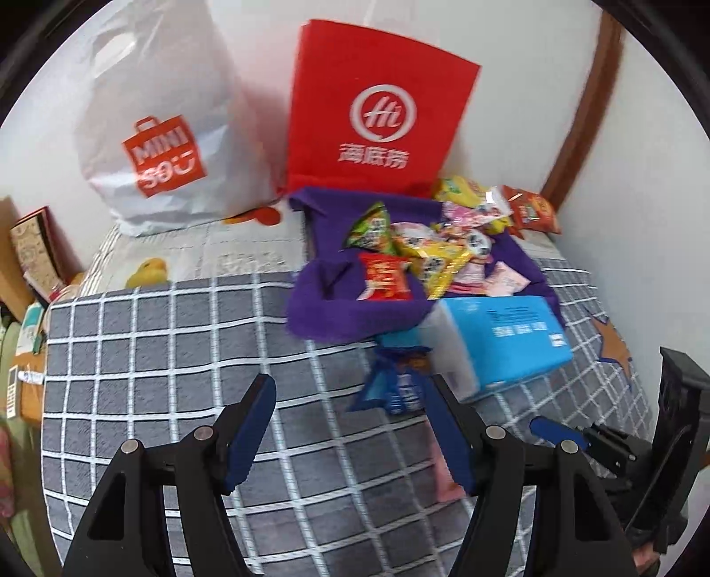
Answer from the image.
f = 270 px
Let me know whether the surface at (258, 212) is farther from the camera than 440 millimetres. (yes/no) no
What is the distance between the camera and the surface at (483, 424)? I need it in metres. 0.077 metres
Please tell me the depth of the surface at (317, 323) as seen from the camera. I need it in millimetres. 228 millimetres
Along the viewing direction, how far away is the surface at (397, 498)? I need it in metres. 0.164 metres
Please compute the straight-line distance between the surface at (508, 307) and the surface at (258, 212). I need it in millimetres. 331 millimetres
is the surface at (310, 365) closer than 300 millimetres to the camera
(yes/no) yes
